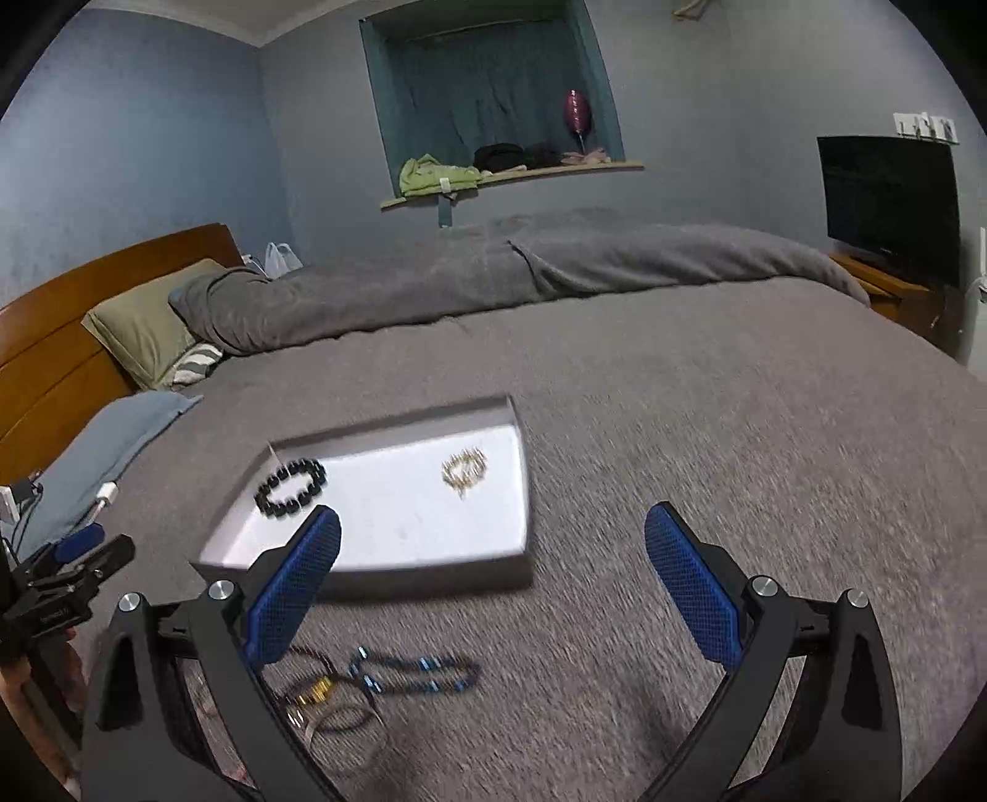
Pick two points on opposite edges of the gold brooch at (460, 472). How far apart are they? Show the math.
Physical span ≈ 4.4 cm
Edges: (447, 484), (483, 453)
Span in the image = √((483 − 447)² + (484 − 453)²) = 48 px
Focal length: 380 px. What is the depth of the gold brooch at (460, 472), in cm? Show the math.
Distance = focal length × physical span ÷ span in the image = 380 × 4.4 ÷ 48 = 34.8 cm
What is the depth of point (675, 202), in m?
1.935
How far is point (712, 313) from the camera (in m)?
0.524
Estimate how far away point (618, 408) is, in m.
0.361
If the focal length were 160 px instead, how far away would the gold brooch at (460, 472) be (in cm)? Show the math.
Distance = focal length × physical span ÷ span in the image = 160 × 4.4 ÷ 48 = 14.7 cm
